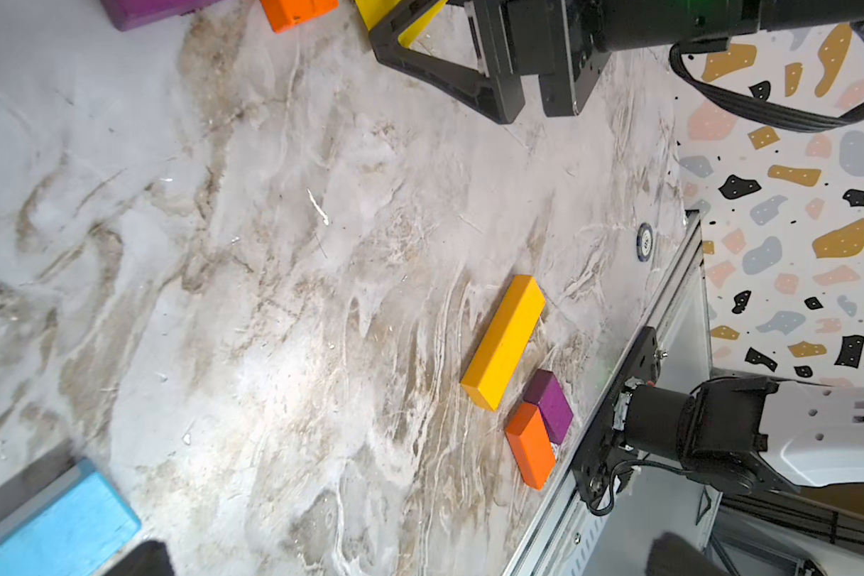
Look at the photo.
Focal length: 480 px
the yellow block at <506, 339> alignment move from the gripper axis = Right by 2.6 inches, down by 3.4 inches.
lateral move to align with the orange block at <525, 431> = Right by 3.4 inches.
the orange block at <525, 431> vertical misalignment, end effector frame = Down by 6.2 inches.
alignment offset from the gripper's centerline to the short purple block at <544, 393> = Right by 4.1 inches, down by 5.7 inches.
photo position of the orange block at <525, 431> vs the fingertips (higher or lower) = Higher.
